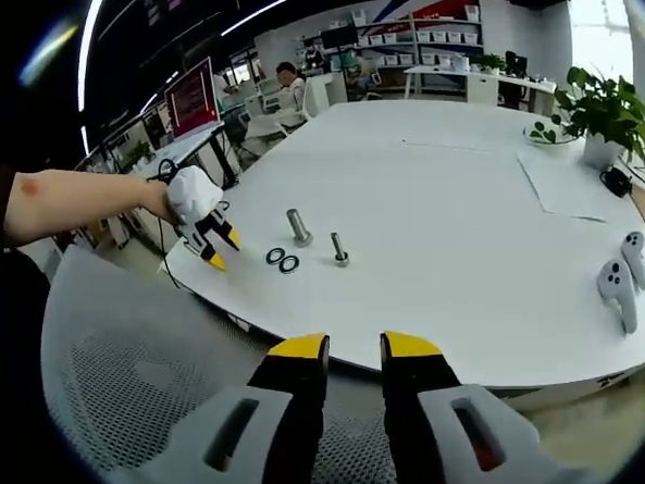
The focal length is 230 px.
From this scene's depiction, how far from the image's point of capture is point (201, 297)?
38.4cm

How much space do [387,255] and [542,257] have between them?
25.9 centimetres

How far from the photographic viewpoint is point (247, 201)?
57.0cm

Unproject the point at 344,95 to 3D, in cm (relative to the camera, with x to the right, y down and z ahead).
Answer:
(34.0, -268.8, 359.6)

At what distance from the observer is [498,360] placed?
178mm

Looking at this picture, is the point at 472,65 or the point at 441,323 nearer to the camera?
the point at 441,323

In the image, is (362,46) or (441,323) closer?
(441,323)

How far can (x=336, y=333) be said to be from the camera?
0.891ft

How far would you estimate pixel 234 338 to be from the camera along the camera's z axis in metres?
0.30

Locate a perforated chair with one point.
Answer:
(123, 397)

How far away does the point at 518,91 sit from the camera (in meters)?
1.89

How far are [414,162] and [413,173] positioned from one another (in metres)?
0.05

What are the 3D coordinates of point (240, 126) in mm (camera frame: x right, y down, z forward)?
(-1255, -1693, 2980)

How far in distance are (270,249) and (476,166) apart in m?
0.49

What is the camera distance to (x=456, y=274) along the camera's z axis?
0.28 metres

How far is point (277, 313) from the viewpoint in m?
0.32

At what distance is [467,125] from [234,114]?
3.23m

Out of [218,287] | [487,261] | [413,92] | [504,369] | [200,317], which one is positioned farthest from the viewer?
[413,92]
